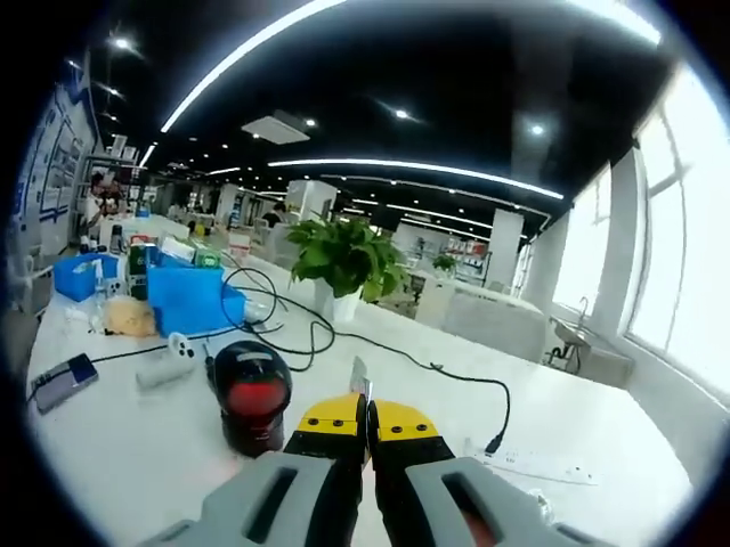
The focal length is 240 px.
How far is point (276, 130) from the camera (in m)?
3.076
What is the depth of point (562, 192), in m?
2.960
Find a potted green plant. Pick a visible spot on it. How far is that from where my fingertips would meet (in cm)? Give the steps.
Where the fingertips would meet: pixel (397, 379), depth ≈ 12.8 cm
Potted green plant: pixel (347, 260), depth ≈ 62.4 cm
Forward = object depth - fingertip depth = 62.4 - 12.8 = 49.6 cm
Right of the fingertips ≈ -9.0 cm
Down from the fingertips ≈ -10.8 cm
Straight-line distance = √(forward² + right² + down²) = √(49.6² + (-9.0)² + (-10.8)²) = 51.6 cm
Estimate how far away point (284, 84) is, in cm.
215.3
